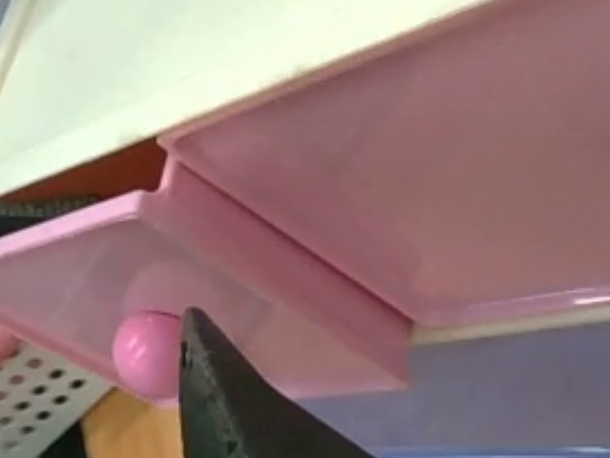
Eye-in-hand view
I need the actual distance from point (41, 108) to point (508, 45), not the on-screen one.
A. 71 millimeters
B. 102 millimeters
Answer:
B
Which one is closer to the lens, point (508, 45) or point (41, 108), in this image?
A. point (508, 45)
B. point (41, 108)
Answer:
A
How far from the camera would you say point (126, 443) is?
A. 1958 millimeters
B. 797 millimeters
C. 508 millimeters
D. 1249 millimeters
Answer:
C
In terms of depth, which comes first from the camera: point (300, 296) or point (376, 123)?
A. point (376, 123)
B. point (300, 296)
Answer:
A
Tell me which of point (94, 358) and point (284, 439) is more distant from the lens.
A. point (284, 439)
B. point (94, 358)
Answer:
B
